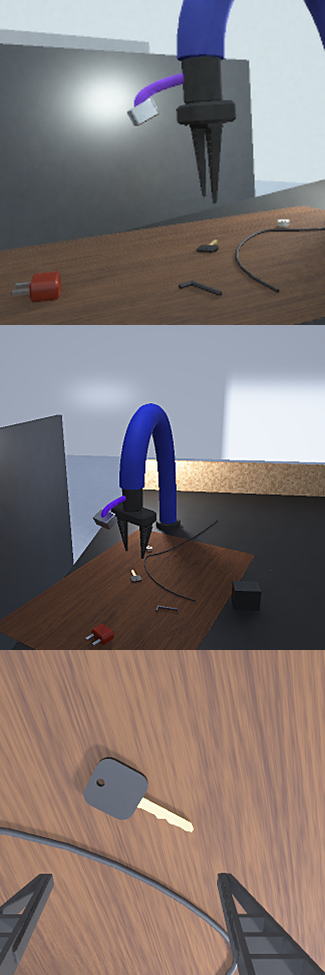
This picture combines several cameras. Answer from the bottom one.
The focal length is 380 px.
Question: With a tolerance of 22 mm, is the gripper pointed at the key? True or false?
Answer: true

Question: i need the depth for the key
Answer: 183 mm

